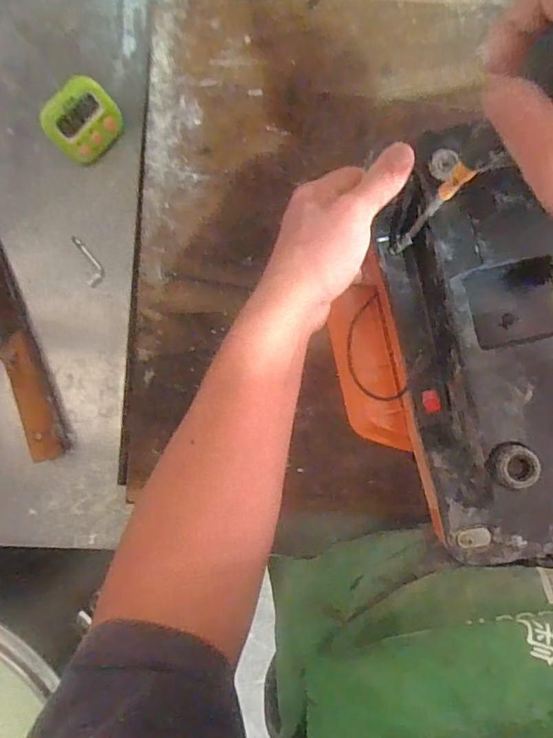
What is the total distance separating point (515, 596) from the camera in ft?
0.937

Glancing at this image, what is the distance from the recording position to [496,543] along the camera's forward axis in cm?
31.8

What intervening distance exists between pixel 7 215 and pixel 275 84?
0.277m

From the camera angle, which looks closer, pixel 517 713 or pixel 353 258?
pixel 517 713

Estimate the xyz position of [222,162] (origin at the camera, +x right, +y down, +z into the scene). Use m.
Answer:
(-0.047, -0.181, 0.445)

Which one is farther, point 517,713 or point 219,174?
point 219,174

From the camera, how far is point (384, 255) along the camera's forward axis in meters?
0.373

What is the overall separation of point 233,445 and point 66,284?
0.281 metres

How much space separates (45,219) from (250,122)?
0.702 ft

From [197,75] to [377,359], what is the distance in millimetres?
296

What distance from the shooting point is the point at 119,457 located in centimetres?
47.1

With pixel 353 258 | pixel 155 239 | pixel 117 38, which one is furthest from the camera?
pixel 117 38

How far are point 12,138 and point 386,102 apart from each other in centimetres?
34.9

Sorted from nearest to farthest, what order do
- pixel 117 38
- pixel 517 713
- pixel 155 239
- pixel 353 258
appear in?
pixel 517 713 < pixel 353 258 < pixel 155 239 < pixel 117 38

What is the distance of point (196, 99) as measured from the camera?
1.473 ft

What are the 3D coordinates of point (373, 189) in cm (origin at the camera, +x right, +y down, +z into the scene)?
(6.0, -11.1, 31.4)

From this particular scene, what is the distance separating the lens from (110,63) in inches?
19.21

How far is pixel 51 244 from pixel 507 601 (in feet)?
1.533

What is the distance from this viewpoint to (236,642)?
0.989 ft

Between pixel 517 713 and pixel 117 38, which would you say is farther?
pixel 117 38

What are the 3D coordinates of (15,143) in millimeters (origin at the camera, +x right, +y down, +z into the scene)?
(-248, -214, 482)

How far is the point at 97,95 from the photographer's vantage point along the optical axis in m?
0.449

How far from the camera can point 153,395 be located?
0.442m
